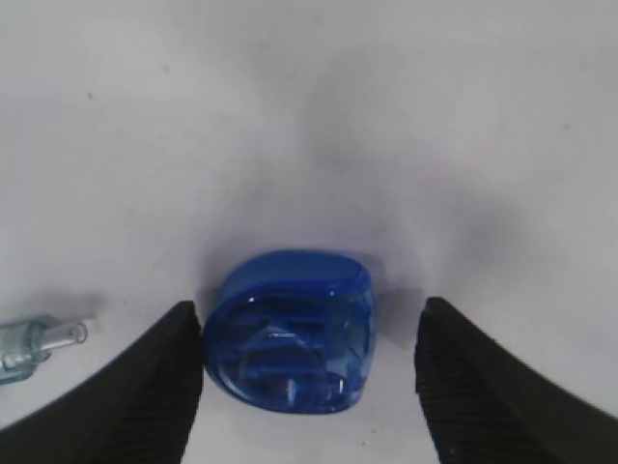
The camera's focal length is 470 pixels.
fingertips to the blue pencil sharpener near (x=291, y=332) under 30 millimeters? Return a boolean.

true

